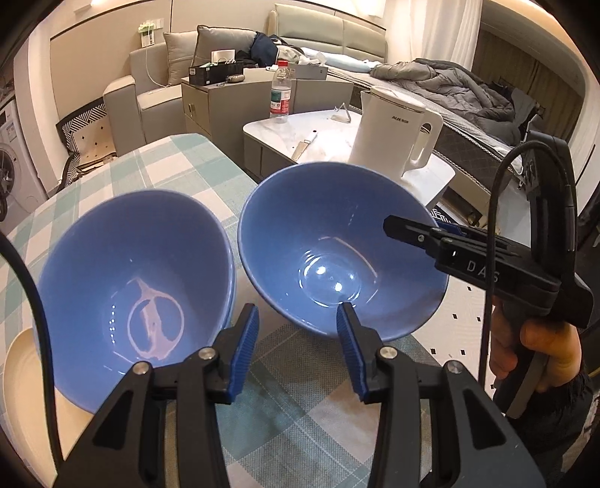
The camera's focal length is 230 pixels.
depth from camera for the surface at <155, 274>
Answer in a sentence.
The surface at <155, 274> sits about 18.0cm away.
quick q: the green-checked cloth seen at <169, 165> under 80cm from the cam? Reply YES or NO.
YES.
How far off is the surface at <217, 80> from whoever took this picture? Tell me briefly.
Around 60.9cm.
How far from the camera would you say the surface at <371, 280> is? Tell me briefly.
21.2cm from the camera.
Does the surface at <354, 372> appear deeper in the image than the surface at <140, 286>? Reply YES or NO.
NO.
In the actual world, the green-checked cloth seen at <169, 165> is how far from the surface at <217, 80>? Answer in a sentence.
It comes to 51.8cm.
